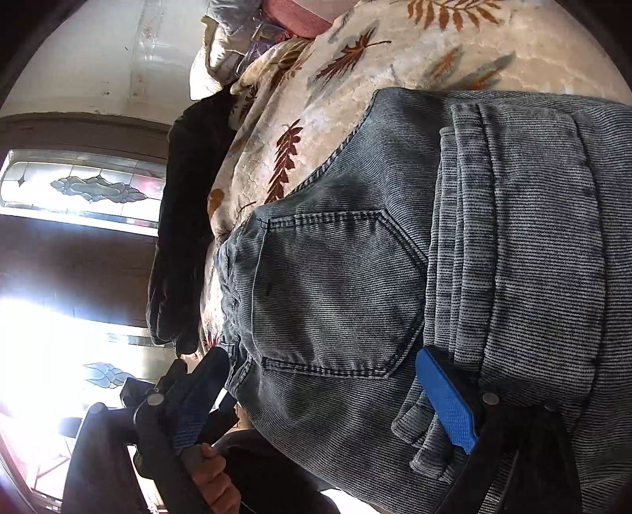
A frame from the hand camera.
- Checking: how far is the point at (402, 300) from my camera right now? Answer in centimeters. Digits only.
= 10.7
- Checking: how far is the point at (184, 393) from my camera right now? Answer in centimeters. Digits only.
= 6.8
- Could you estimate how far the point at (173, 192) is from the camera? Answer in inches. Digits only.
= 18.0
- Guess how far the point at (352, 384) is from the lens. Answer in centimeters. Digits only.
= 12.4
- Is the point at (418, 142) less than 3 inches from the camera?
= no
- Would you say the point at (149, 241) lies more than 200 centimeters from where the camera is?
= no
